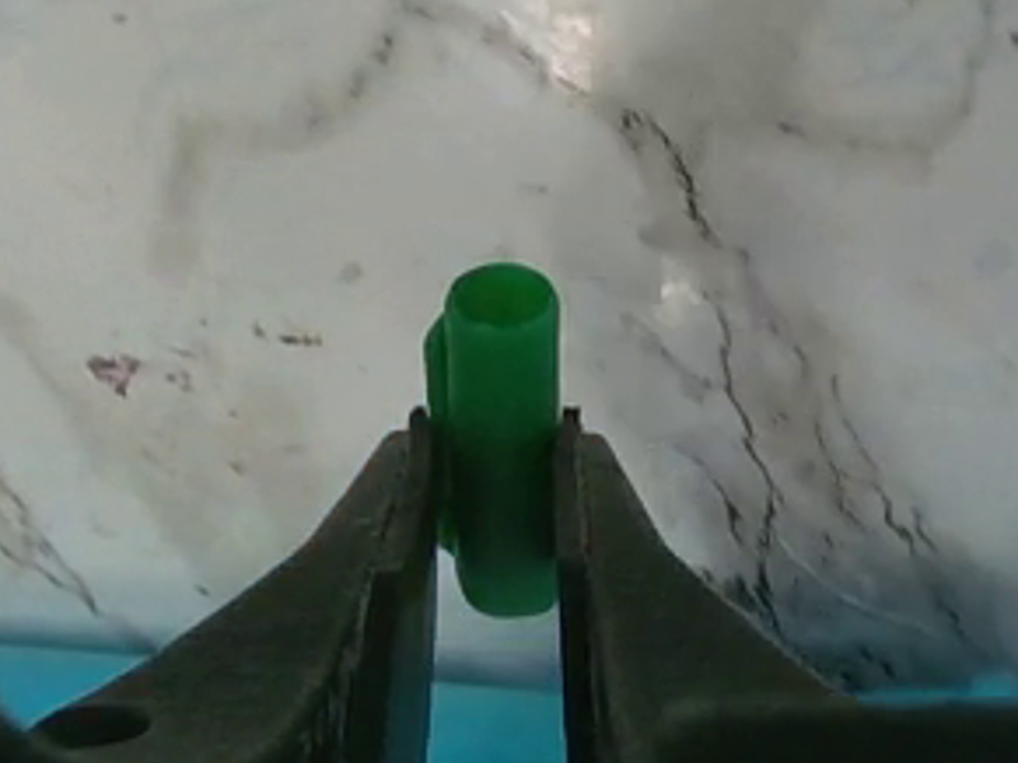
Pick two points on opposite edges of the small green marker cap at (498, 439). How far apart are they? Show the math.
True size ~ 1.1 cm
Edges: (442, 439), (554, 439)
Size in pixels = 554 - 442 = 112 px
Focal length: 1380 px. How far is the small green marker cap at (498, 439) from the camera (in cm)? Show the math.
Depth = focal length * true size / size in pixels = 1380 * 1.1 / 112 = 13.6 cm
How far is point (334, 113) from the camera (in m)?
0.17
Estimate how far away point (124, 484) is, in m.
0.21
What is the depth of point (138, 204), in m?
0.19
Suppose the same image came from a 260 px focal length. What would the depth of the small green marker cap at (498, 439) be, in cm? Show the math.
Depth = focal length * true size / size in pixels = 260 * 1.1 / 112 = 2.6 cm
